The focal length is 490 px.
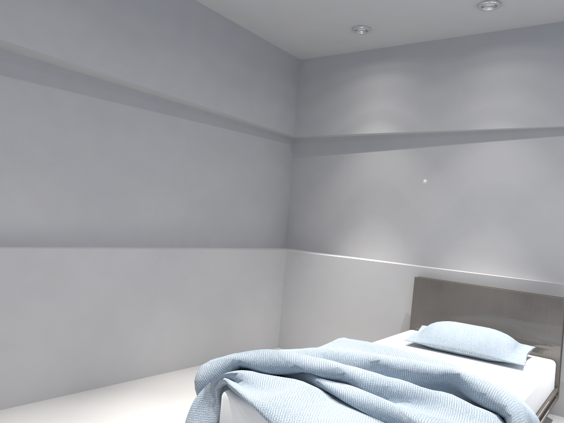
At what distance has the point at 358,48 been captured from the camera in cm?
432

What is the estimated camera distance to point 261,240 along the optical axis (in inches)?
181

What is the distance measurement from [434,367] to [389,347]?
613mm

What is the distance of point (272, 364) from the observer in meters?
2.18

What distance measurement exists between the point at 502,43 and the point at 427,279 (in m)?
1.87

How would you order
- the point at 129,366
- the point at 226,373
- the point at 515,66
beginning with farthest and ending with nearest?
the point at 515,66 → the point at 129,366 → the point at 226,373

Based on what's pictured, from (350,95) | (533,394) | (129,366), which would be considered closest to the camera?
(533,394)

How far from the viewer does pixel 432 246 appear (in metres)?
3.97

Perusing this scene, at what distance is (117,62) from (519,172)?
2.93 metres

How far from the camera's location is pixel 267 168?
4.59m

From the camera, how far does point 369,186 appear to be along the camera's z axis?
4.35 meters

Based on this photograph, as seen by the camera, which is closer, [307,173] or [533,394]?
[533,394]

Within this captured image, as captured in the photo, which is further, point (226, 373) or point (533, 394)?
point (533, 394)

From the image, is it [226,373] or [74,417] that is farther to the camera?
[74,417]

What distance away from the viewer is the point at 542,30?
3.54 metres

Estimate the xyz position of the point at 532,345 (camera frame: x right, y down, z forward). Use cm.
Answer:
(168, 90, 328)

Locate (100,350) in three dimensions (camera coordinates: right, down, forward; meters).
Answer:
(-1.17, 0.89, 3.15)

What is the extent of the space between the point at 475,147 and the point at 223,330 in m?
2.47

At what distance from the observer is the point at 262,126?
4.38m

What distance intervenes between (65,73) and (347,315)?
2.82 metres

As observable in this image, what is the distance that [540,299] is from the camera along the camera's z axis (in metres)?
3.28

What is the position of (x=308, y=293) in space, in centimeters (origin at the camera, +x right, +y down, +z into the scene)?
(23, 73, 438)

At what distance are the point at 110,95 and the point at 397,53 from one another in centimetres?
240
